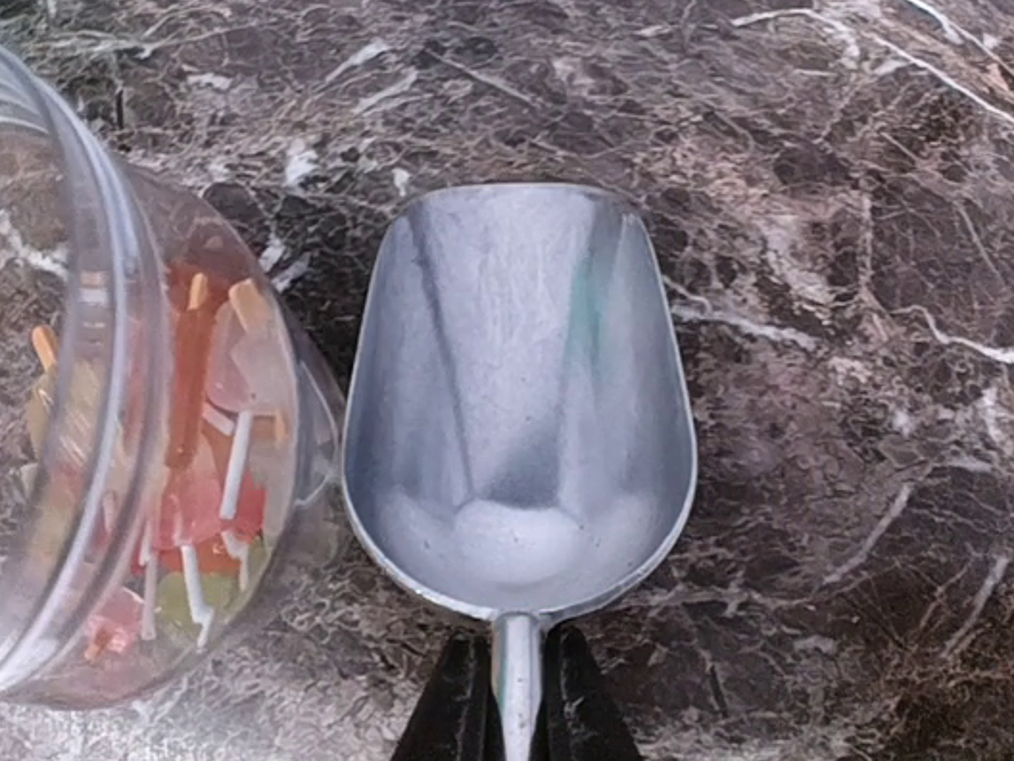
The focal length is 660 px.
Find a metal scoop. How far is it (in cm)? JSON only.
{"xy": [523, 441], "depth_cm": 13.2}
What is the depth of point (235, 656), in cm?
14.1
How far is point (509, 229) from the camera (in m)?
0.146
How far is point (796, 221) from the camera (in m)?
0.193
